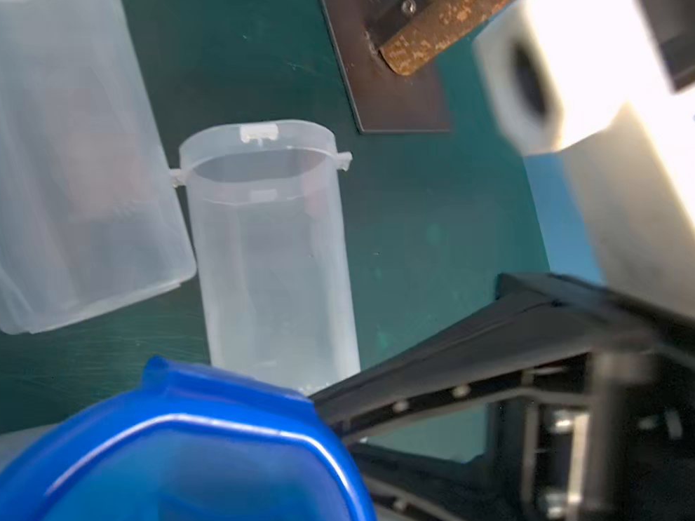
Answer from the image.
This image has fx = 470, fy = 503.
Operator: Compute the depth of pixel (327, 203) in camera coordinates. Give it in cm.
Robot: Somewhere near 21.0 centimeters.
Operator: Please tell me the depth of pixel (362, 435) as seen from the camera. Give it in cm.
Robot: Its depth is about 12.2 centimeters.
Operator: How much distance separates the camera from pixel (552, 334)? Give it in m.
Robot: It's roughly 0.114 meters from the lens.
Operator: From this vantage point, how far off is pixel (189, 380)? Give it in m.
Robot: I'd estimate 0.090 meters.
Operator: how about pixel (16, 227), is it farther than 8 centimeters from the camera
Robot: Yep.
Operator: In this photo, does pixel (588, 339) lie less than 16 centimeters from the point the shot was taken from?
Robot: Yep.
